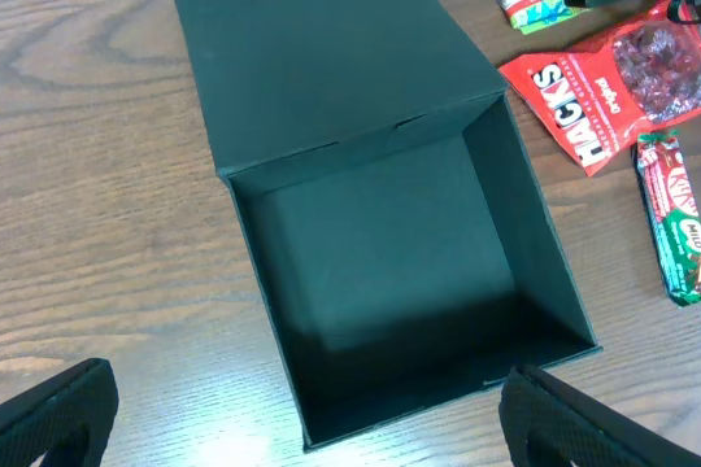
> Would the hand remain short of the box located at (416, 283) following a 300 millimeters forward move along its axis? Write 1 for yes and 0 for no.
0
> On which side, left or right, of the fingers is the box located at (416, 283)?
right
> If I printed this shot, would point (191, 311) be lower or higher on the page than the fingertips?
higher
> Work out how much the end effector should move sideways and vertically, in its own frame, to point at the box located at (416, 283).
right: 91 millimeters, then down: 117 millimeters
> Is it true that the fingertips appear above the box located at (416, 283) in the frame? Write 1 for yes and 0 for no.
0
